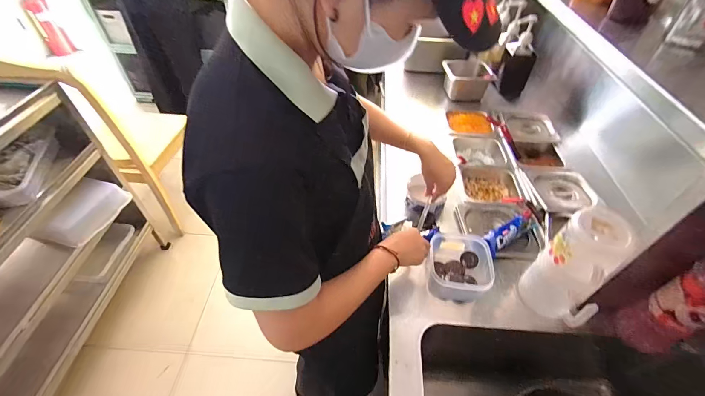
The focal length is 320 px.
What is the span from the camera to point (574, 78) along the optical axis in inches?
49.52

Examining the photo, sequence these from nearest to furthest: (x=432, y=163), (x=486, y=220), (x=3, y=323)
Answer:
(x=432, y=163) → (x=486, y=220) → (x=3, y=323)

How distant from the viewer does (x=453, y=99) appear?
4.020 ft

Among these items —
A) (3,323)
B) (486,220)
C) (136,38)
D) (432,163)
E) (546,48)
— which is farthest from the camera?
(136,38)

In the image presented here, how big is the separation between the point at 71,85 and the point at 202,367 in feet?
3.793

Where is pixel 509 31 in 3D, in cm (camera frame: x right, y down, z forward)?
(60.3, -64.1, 123.1)

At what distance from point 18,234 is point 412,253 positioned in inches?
44.56

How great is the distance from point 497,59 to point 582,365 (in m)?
1.089

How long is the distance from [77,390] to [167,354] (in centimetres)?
28.5

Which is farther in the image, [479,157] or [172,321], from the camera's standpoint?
[172,321]

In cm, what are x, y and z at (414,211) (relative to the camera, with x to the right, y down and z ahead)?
(16.3, 3.6, 83.9)

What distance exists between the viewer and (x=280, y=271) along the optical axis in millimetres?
388

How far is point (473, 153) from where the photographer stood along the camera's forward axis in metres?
1.098

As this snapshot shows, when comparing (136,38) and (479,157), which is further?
(136,38)

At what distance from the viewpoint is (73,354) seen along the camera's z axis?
116.6cm

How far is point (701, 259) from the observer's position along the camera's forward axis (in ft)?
1.628

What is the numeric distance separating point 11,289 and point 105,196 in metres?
0.394

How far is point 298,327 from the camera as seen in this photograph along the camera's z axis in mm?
454

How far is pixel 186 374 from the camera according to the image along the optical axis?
1.300 m

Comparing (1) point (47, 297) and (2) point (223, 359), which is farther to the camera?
(2) point (223, 359)

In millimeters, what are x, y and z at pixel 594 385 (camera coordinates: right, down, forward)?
(630, 490, 835)

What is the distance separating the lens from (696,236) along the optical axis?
1.609 feet

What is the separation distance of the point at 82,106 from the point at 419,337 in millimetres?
1345
